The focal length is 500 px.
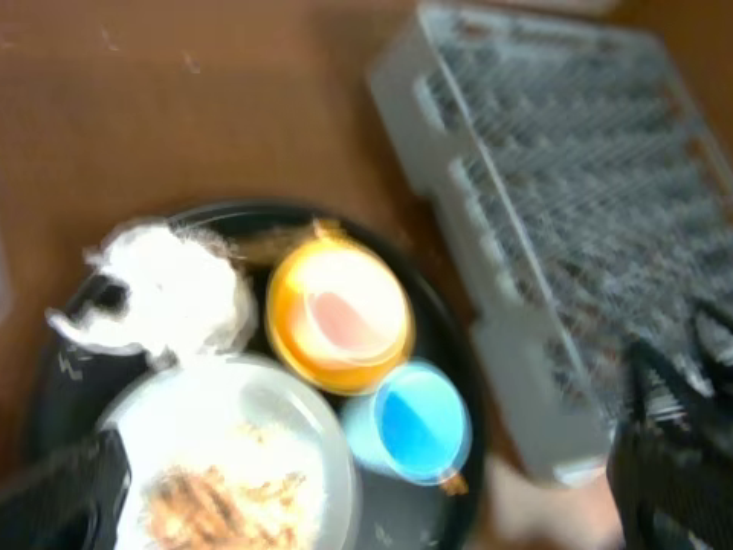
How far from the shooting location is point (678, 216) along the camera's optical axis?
0.679 m

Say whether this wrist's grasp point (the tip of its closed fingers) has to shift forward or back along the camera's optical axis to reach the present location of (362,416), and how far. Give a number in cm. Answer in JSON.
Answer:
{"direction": "forward", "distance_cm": 27.4}

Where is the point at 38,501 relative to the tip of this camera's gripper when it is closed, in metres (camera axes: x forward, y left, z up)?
(-0.024, 0.047, 0.001)

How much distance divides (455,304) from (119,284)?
12.50 inches

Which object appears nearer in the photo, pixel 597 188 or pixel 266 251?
pixel 266 251

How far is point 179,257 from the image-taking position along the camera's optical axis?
1.143 ft

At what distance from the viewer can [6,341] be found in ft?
1.072

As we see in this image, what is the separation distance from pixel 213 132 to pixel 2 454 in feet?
0.978

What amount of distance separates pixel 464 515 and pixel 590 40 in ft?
2.086

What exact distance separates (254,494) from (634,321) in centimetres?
45.3

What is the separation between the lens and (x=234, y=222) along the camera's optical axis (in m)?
0.419

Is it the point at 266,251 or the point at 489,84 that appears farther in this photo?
the point at 489,84

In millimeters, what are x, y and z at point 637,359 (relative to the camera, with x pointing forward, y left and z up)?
(365, -202, -63)

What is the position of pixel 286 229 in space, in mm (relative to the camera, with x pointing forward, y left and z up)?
(443, 71, 40)

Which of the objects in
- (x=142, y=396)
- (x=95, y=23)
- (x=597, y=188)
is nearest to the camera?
(x=142, y=396)

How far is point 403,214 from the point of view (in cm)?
53.1

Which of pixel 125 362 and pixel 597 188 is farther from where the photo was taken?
pixel 597 188

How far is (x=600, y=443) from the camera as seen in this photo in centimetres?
42.1

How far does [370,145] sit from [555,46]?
1.031 ft

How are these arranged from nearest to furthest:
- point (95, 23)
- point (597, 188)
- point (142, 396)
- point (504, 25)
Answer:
1. point (142, 396)
2. point (95, 23)
3. point (504, 25)
4. point (597, 188)

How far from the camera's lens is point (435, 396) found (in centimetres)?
37.8

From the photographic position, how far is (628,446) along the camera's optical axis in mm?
89

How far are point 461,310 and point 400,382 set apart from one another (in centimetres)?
16.9

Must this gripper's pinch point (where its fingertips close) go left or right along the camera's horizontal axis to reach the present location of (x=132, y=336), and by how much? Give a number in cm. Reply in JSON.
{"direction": "left", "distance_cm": 15.7}

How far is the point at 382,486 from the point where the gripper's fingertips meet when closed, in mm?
343

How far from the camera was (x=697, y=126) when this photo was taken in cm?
78.4

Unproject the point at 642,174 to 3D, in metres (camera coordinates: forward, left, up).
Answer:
(0.679, -0.382, 0.139)
